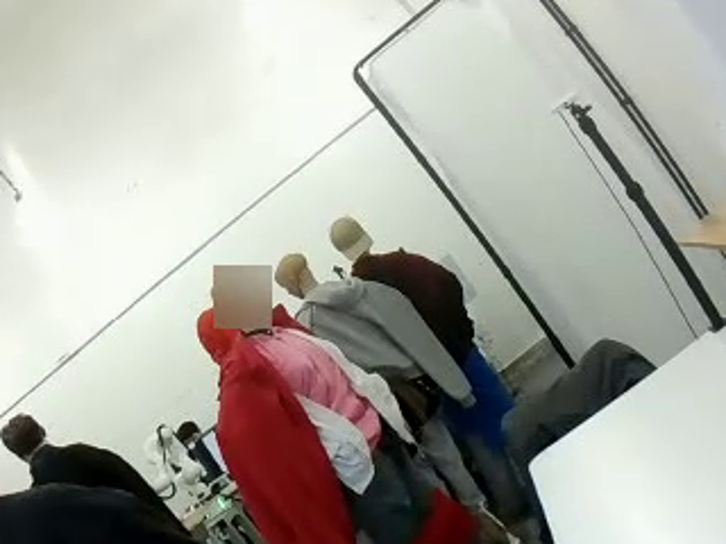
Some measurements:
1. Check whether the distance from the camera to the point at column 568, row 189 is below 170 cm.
No
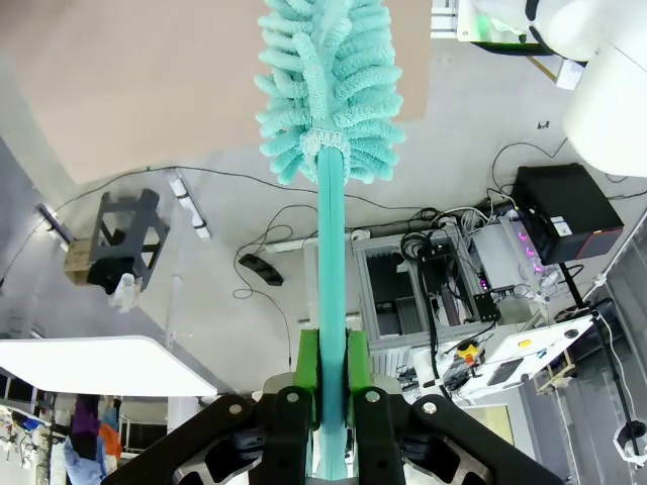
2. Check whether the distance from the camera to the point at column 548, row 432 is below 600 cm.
Yes
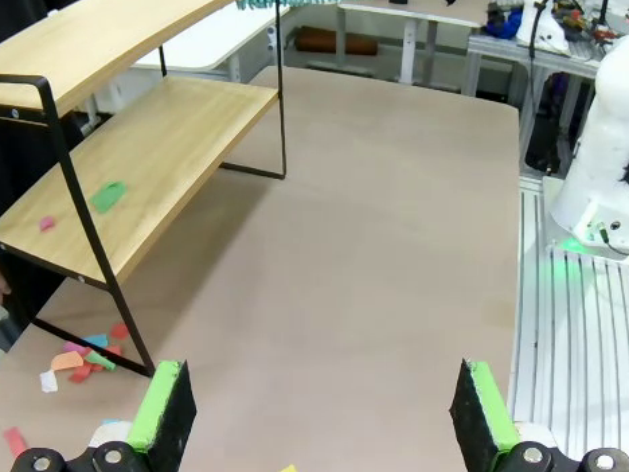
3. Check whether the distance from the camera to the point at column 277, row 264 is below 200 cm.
Yes
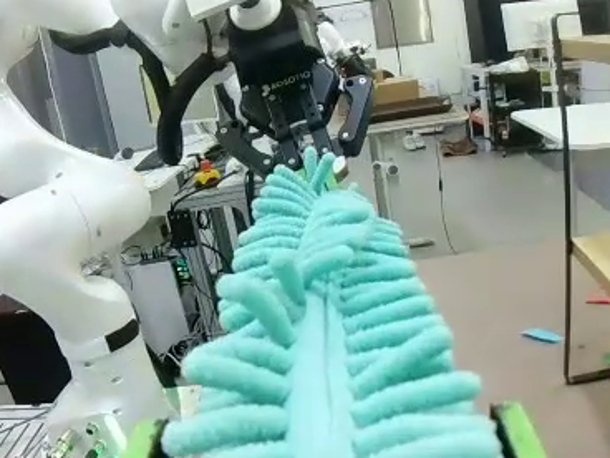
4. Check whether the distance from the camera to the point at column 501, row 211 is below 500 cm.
Yes
